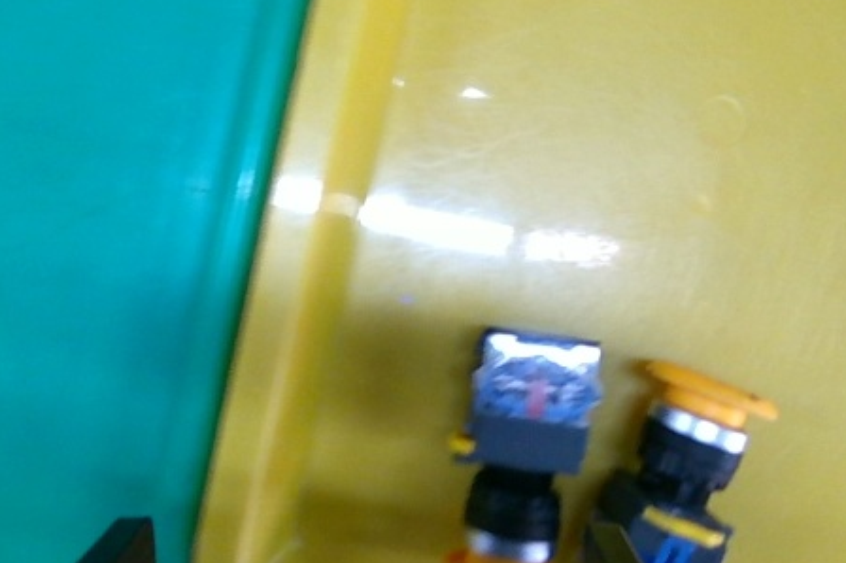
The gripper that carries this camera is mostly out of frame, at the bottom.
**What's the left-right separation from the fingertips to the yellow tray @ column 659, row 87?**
right: 0.089 metres

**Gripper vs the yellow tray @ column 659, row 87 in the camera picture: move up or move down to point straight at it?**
up

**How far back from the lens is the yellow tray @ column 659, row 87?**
0.238 metres

